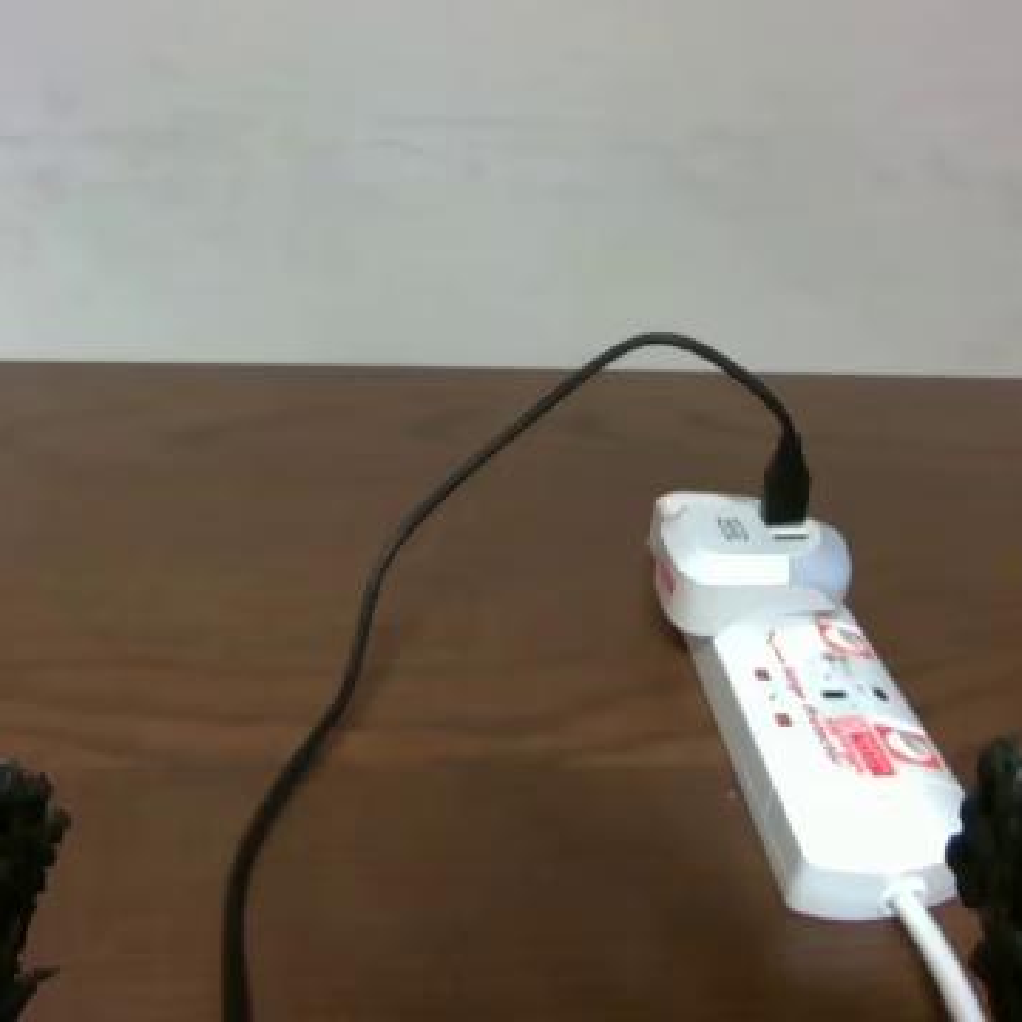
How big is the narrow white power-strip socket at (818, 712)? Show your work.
Real size ≈ 14.8 cm
Endpoints: (729, 497), (893, 893)
Size in the image = √((893 − 729)² + (893 − 497)²) = 429 px
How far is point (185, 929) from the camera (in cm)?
26.0
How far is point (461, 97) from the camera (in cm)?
53.0
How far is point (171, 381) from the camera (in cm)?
57.5
